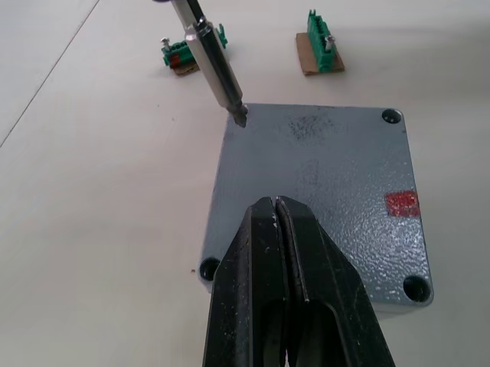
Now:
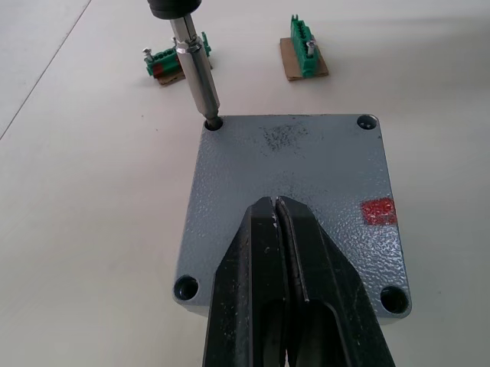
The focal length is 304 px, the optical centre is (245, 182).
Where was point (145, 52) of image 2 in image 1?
[163, 42]
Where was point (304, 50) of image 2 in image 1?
[322, 45]
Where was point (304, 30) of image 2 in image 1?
[321, 25]
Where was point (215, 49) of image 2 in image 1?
[231, 42]
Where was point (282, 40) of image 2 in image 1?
[298, 34]
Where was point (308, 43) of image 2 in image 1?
[327, 38]
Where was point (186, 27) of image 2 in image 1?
moved
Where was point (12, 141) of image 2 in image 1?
[27, 127]
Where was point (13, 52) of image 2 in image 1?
[26, 40]
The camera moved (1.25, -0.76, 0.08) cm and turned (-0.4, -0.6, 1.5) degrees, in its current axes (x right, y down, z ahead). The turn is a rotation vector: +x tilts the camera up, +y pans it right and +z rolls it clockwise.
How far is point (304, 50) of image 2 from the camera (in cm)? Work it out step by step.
Match in image 1: (322, 45)
Lens distortion: small
Without the rotation = (322, 45) rotated by (0.4, 0.6, -1.5) degrees = (322, 40)
Disparity in x = 322 - 304 = 18 px
Pixels from centre = 322 - 245 = 77 px
Depth = (focal length * move right - pixels from centre * move ahead) / disparity = (304 * 1.25 - 77 * 0.08) / 18 = (380 - 6.16) / 18 = 373.84 / 18 = 20.8 cm
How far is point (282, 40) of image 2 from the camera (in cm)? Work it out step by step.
Match in image 1: (298, 34)
Lens distortion: small
Without the rotation = (298, 34) rotated by (0.4, 0.6, -1.5) degrees = (298, 30)
Disparity in x = 298 - 282 = 16 px
Pixels from centre = 298 - 245 = 53 px
Depth = (focal length * move right - pixels from centre * move ahead) / disparity = (304 * 1.25 - 53 * 0.08) / 16 = (380 - 4.24) / 16 = 375.76 / 16 = 23.5 cm
